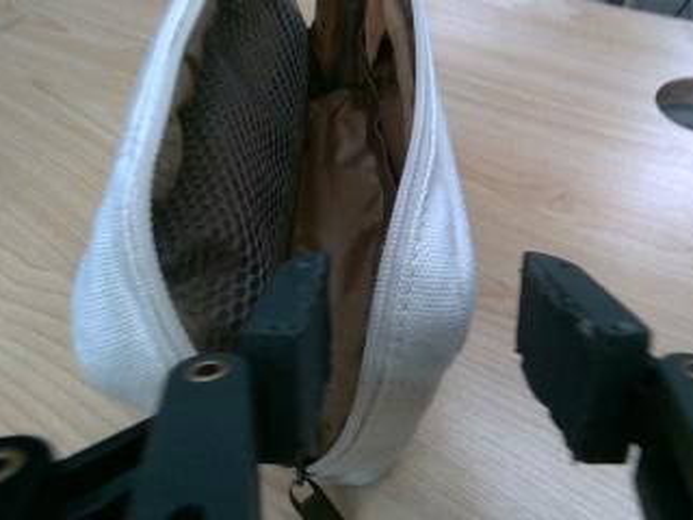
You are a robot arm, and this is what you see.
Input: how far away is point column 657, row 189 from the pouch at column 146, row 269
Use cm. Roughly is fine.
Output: Close to 23 centimetres.
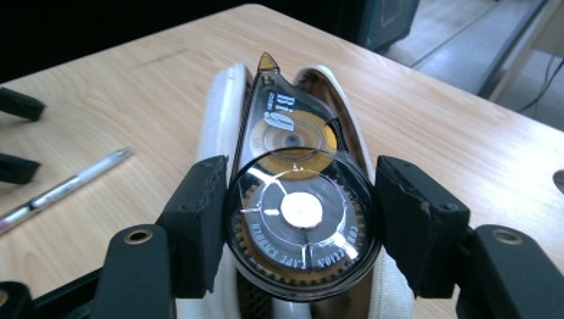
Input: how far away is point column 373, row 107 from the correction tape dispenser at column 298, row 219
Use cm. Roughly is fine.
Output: Close to 31 centimetres.
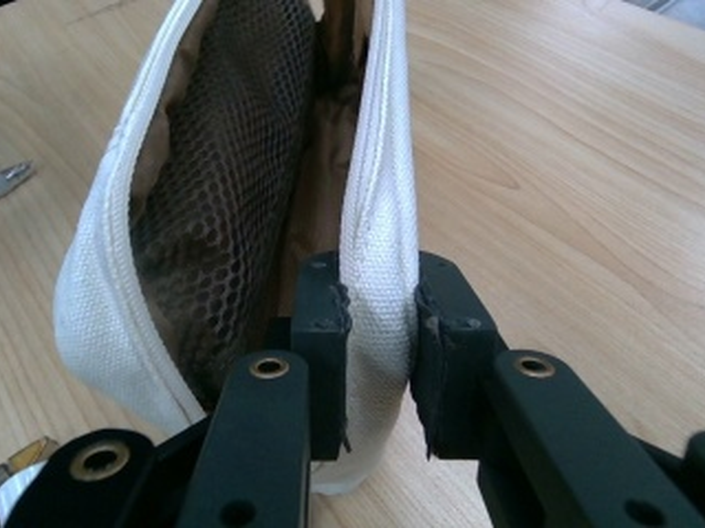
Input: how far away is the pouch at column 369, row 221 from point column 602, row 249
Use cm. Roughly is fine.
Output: Close to 16 centimetres.
